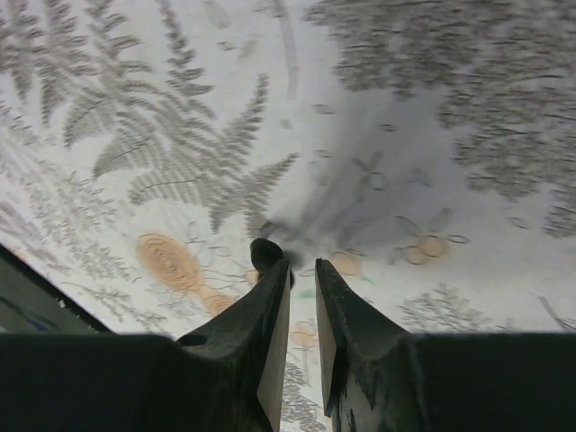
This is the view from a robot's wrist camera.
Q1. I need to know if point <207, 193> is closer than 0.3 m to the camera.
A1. Yes.

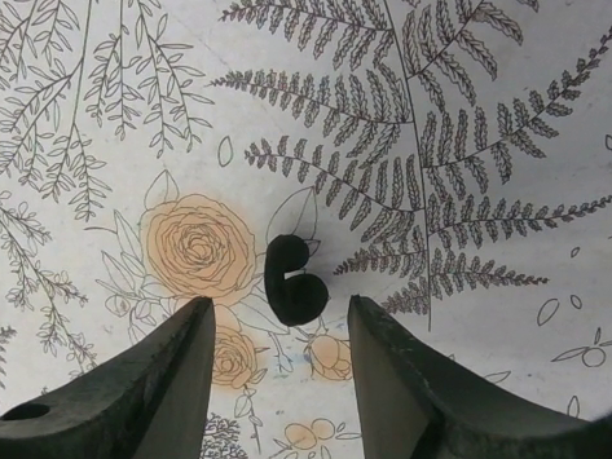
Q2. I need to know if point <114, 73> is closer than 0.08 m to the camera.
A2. No.

